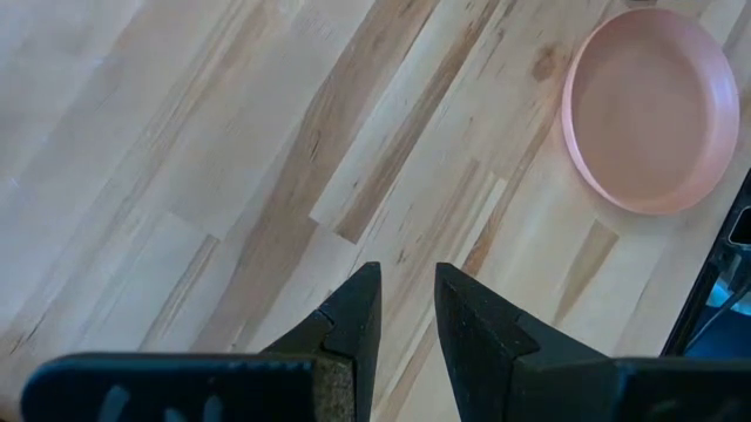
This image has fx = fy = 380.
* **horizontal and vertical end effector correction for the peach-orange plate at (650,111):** 252 mm to the right; 25 mm up
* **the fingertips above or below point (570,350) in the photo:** above
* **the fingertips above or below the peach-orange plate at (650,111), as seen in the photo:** below
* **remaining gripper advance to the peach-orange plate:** 279 mm
